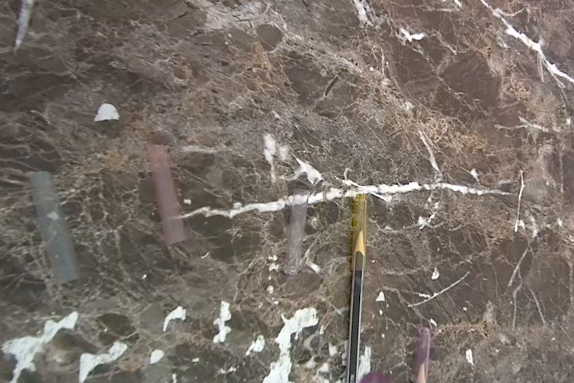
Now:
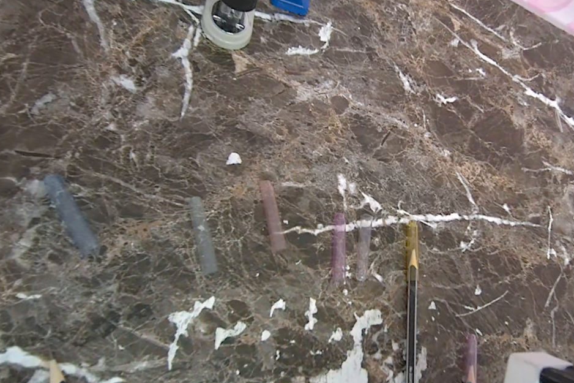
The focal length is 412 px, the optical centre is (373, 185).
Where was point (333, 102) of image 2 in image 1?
[260, 33]
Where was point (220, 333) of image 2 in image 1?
[87, 360]
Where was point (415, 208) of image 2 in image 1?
[366, 177]
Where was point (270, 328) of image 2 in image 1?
[163, 346]
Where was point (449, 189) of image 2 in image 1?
[409, 152]
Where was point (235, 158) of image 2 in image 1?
[108, 112]
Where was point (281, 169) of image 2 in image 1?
[181, 128]
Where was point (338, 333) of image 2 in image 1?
[259, 342]
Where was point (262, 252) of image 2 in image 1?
[151, 245]
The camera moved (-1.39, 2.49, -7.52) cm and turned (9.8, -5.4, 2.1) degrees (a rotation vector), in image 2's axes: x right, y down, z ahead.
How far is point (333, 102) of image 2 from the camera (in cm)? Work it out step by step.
Same point in image 1: (260, 33)
Lens distortion: small, but non-square pixels can throw off triangulation
Depth ~ 35.0 cm
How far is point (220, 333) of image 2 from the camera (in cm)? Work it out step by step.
Same point in image 1: (87, 360)
Lens distortion: small, but non-square pixels can throw off triangulation
Depth ~ 26.0 cm
